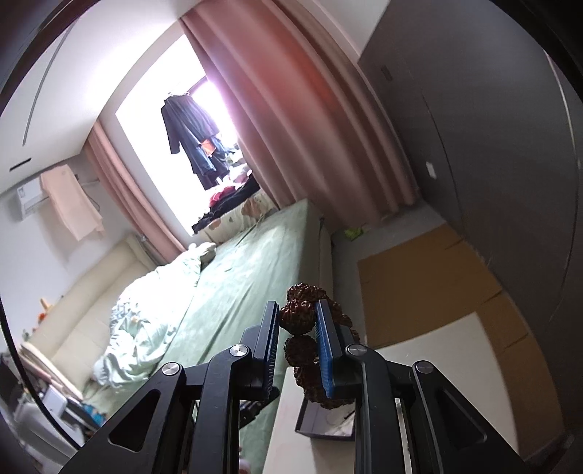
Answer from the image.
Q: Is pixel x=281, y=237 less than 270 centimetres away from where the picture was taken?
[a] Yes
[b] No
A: [a] Yes
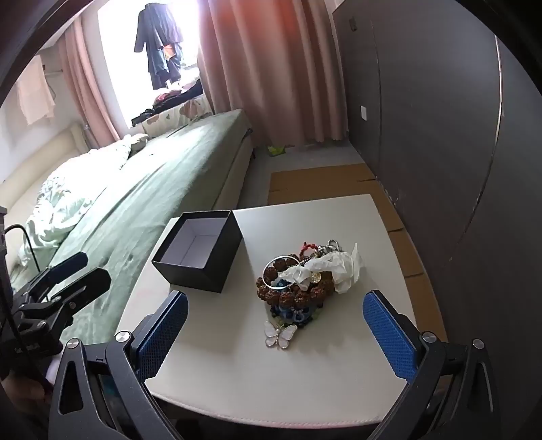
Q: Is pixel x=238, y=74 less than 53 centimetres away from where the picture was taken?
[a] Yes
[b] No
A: [b] No
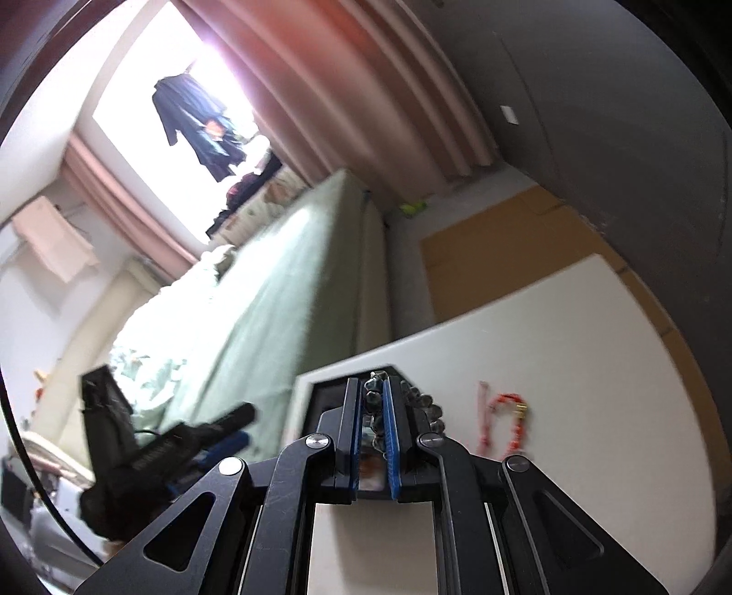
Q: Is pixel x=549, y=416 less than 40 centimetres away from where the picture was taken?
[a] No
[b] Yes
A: [b] Yes
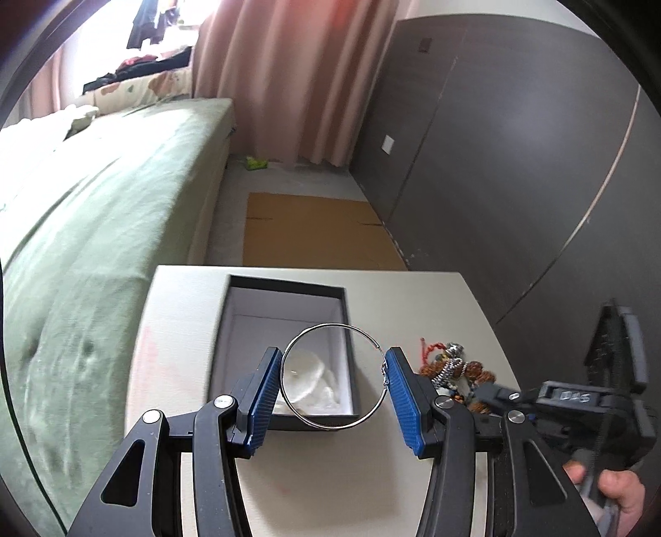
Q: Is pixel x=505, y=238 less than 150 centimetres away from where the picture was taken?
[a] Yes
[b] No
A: [a] Yes
